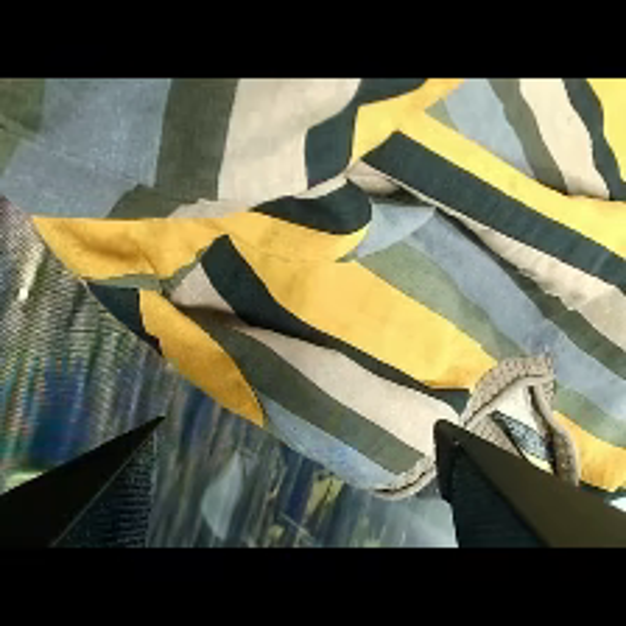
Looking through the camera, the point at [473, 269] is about 0.29 metres away.
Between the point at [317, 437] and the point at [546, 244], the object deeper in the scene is the point at [546, 244].
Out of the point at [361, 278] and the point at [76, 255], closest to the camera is the point at [76, 255].
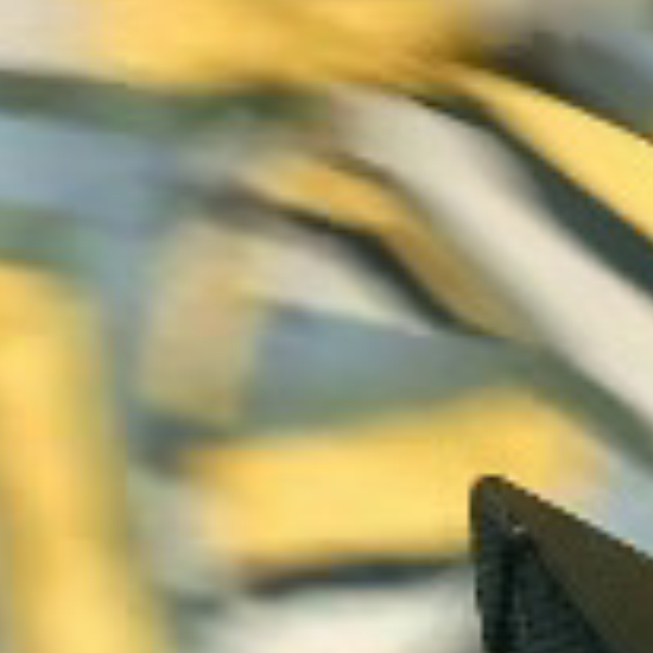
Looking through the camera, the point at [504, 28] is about 0.43 metres away.
